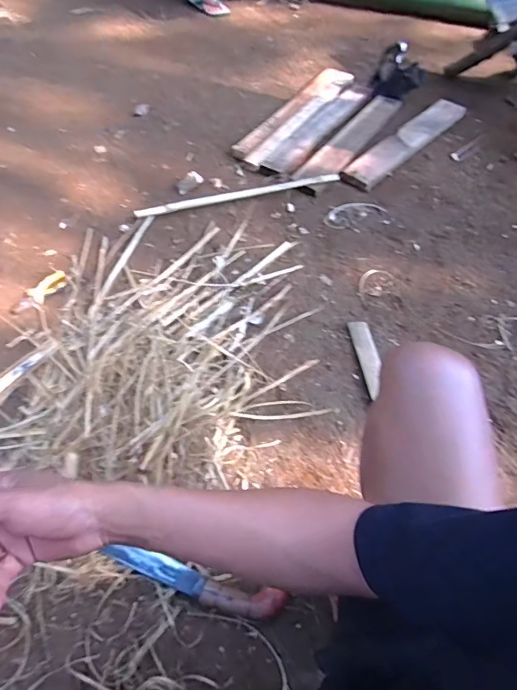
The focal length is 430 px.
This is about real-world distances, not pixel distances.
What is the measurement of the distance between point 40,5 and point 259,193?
71.84 inches

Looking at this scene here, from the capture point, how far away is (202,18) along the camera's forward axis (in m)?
2.056

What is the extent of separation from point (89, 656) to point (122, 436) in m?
0.316

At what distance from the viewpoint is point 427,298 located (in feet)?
3.647

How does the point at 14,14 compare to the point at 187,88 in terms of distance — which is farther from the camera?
the point at 14,14

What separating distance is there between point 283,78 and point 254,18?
63.7 cm

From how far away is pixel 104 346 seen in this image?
35.01 inches

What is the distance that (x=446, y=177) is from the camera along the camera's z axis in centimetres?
142.9

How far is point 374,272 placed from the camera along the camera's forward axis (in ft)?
3.756

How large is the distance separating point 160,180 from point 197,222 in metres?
0.253

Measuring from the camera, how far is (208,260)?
44.72 inches

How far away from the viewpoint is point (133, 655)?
621 millimetres

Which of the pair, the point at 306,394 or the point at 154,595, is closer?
the point at 154,595

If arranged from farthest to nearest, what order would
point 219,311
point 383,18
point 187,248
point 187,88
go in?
point 383,18 → point 187,88 → point 187,248 → point 219,311

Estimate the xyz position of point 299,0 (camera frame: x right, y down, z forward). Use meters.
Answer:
(0.224, -1.897, 2.263)

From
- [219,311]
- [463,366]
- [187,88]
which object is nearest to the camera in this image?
[463,366]

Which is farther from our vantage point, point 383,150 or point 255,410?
point 383,150

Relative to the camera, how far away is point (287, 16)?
2214 millimetres

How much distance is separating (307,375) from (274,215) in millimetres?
556

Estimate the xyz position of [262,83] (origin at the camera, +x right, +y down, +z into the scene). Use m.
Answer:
(0.018, -1.105, 1.751)

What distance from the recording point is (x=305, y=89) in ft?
5.721

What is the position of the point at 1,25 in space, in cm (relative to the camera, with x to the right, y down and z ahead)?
(-120.6, -149.7, 191.6)

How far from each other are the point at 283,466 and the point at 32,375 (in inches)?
20.53
